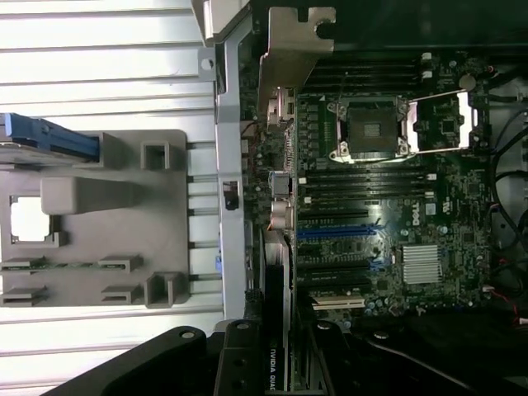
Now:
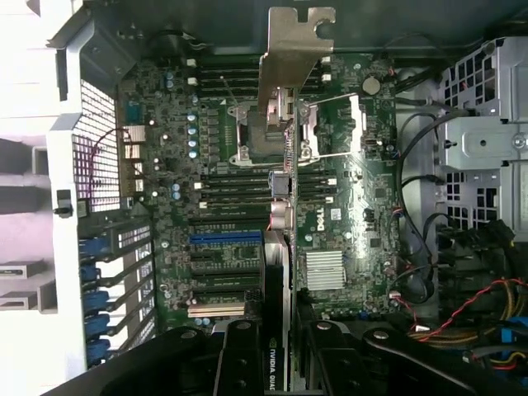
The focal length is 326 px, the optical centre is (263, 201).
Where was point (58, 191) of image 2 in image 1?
[225, 183]
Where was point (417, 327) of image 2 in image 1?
[521, 320]
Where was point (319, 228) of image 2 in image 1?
[414, 222]
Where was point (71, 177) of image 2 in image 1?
[238, 169]
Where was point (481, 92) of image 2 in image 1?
out of view
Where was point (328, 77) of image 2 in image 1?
[430, 74]
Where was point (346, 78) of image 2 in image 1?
[441, 75]
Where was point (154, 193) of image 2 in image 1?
[257, 188]
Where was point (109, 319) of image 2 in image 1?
hidden
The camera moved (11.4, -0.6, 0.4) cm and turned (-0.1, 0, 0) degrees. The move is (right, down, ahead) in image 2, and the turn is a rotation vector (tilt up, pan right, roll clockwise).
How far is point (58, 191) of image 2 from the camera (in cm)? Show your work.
Same point in image 1: (225, 183)
Lens distortion: small
Without the rotation = (225, 183) rotated by (0.1, 0, 0) degrees = (225, 182)
Disparity in x = 225 - 58 = 167 px
Pixels from centre = 225 - 263 = -38 px
Depth = (focal length * move right - pixels from centre * move ahead) / disparity = (326 * 11.4 - (-38) * 0.4) / 167 = (3716.4 - (-15.2)) / 167 = 3731.6 / 167 = 22.3 cm
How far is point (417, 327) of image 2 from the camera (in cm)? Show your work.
Same point in image 1: (521, 320)
Lens distortion: small
Without the rotation = (521, 320) rotated by (0.1, 0, 0) degrees = (521, 319)
Disparity in x = 521 - 417 = 104 px
Pixels from centre = 521 - 263 = 258 px
Depth = (focal length * move right - pixels from centre * move ahead) / disparity = (326 * 11.4 - 258 * 0.4) / 104 = (3716.4 - 103.2) / 104 = 3613.2 / 104 = 34.7 cm
